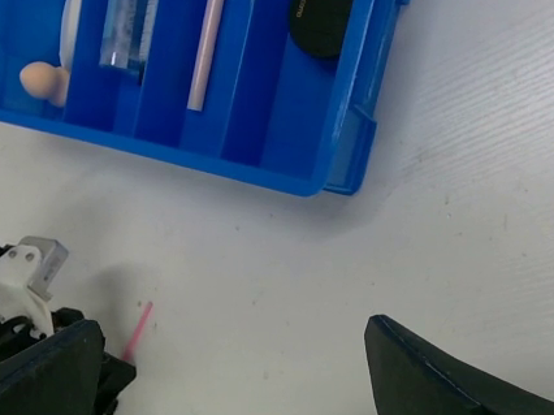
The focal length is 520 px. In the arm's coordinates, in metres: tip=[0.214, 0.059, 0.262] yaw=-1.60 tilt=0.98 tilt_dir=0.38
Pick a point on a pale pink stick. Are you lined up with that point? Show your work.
Pale pink stick: at (146, 315)
Spot straight below the gripper: (421, 282)
Error right in the picture ~ -0.247 m
Error up in the picture ~ -0.035 m
Picture right, in the arm's axes = (cos(yaw), sin(yaw)) = (cos(-1.60), sin(-1.60)) = (-0.029, -1.000)
Picture up, in the arm's axes = (-sin(yaw), cos(yaw)) = (1.000, -0.029)
Move = error right * picture right + error up * picture up = -0.247 * (-0.029, -1.000) + (-0.035) * (1.000, -0.029) = (-0.028, 0.248) m
New position = tip + move = (0.214, 0.059) + (-0.028, 0.248) = (0.186, 0.307) m
Length of the move = sqrt((-0.028)**2 + 0.248**2) = 0.250 m
Lined up (within 0.02 m)? 0.250 >= 0.02, so no
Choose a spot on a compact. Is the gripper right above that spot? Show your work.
Compact: at (321, 1)
Spot straight below the gripper: (421, 282)
Error right in the picture ~ -0.055 m
Error up in the picture ~ 0.191 m
Picture right, in the arm's axes = (cos(yaw), sin(yaw)) = (cos(-1.60), sin(-1.60)) = (-0.029, -1.000)
Picture up, in the arm's axes = (-sin(yaw), cos(yaw)) = (1.000, -0.029)
Move = error right * picture right + error up * picture up = -0.055 * (-0.029, -1.000) + 0.191 * (1.000, -0.029) = (0.193, 0.049) m
New position = tip + move = (0.214, 0.059) + (0.193, 0.049) = (0.407, 0.108) m
Length of the move = sqrt(0.193**2 + 0.049**2) = 0.199 m
Lined up (within 0.02 m)? 0.199 >= 0.02, so no
